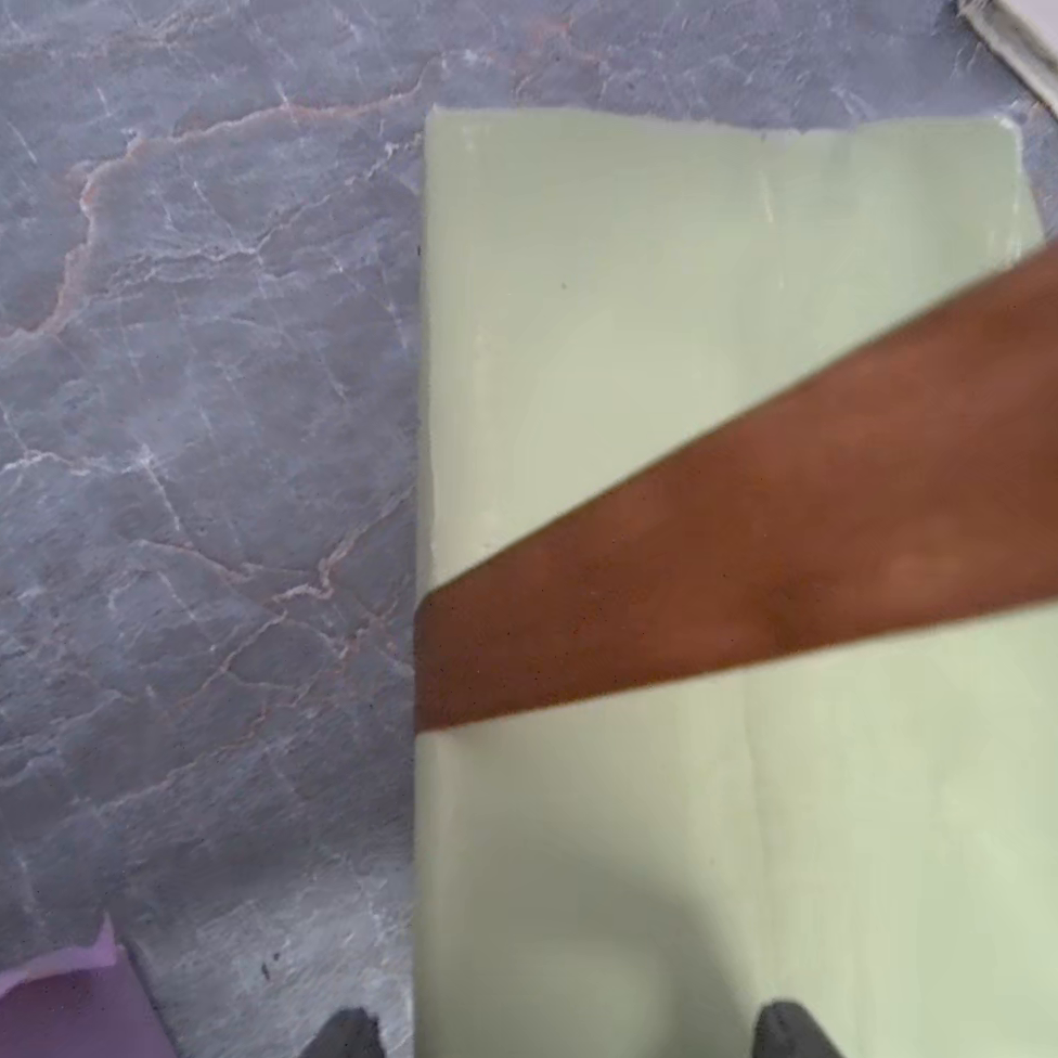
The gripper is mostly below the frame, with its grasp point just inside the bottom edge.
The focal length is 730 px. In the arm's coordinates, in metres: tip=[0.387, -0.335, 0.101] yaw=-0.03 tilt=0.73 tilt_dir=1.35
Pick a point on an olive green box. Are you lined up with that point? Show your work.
Olive green box: at (628, 334)
Spot straight below the gripper: (551, 1050)
Error right in the image ≈ 0.012 m
Error up in the image ≈ 0.098 m
Image right, in the arm's axes = (cos(yaw), sin(yaw)) = (cos(-0.03), sin(-0.03)) = (1.000, -0.030)
Image up, in the arm's axes = (-sin(yaw), cos(yaw)) = (0.030, 1.000)
Move = error right × image right + error up × image up = 0.012 × (1.000, -0.030) + 0.098 × (0.030, 1.000) = (0.015, 0.098) m
Goal = tip + move = (0.387, -0.335) + (0.015, 0.098) = (0.402, -0.237) m
Length of the move = √(0.015² + 0.098²) = 0.099 m
Lined up (within 0.02 m)? 0.099 ≥ 0.02, so no
